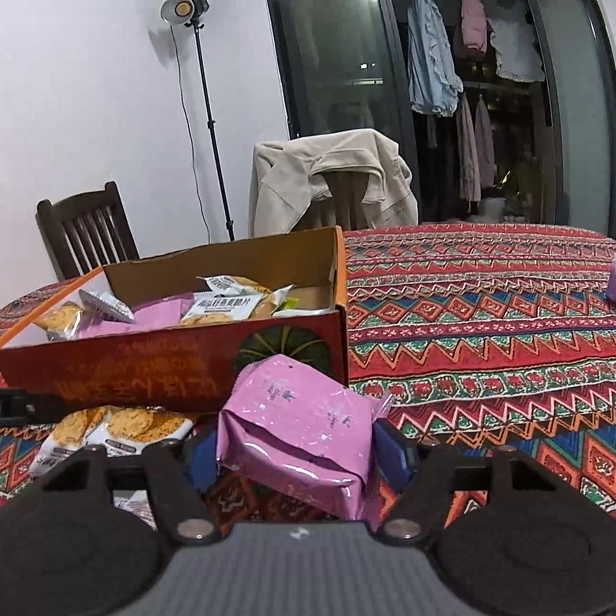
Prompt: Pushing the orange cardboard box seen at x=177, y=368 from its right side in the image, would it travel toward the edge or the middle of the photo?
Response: the edge

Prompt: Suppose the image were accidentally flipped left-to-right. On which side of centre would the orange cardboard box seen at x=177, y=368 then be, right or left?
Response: right

